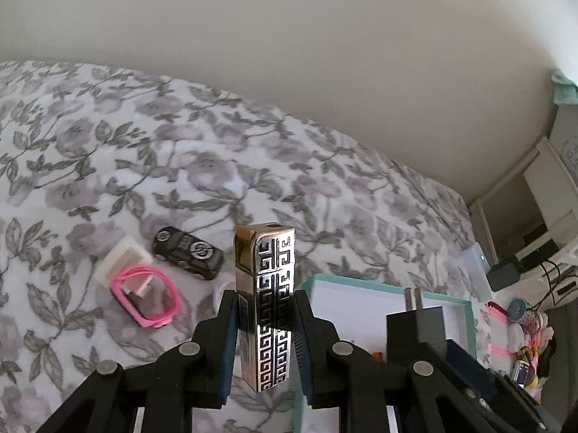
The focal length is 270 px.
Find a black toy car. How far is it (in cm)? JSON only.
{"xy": [188, 252], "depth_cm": 24.3}
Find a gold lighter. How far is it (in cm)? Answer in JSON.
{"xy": [268, 305], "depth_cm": 10.6}
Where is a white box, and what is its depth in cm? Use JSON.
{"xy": [122, 259], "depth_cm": 21.3}
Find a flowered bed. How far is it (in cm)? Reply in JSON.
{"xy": [43, 173], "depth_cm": 25.6}
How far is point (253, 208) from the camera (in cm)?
32.1
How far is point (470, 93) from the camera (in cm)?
36.9
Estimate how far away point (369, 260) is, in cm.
33.5
